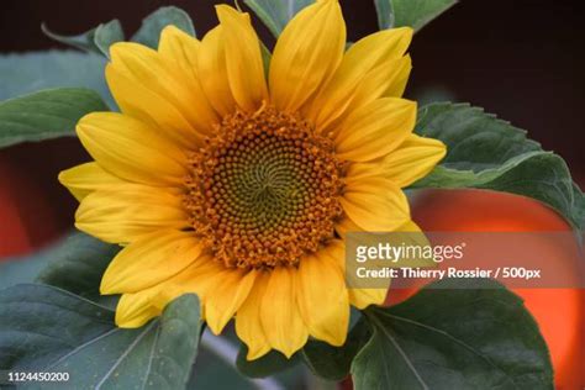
Can you tell how far the flower disc florets at pixel 264,189 is from the camera? Report lengths in centimeters.
Answer:
Around 60.5 centimeters.
Can you tell how far pixel 263,264 is from the camera? Report lengths in centimeters.
Answer:
About 58.8 centimeters.
Please determine how far apart the yellow petal at pixel 130,212 and the flower disc florets at pixel 264,189 are. Report lengths in centimeters.
Answer:
That's roughly 5.9 centimeters.
Compute the depth of the yellow petal at pixel 130,212 in camera coordinates. Report lengths in centimeters.
Answer:
It's about 57.5 centimeters away.
Would you say pixel 317,32 lies more than 70 centimeters from where the camera is?
Answer:
No.
Give the depth of pixel 490,301 relative to the camera. Report lengths in centimeters.
Answer:
It's 58.1 centimeters away.
What distance is pixel 261,256 from the camera at? Report lengths in centimeters.
Answer:
58.8 centimeters or so.
